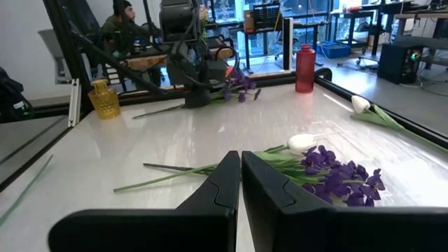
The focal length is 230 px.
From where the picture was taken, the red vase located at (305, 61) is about 0.609 m away.
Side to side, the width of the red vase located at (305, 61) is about 0.046 m.
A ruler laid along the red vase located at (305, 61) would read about 0.132 m.
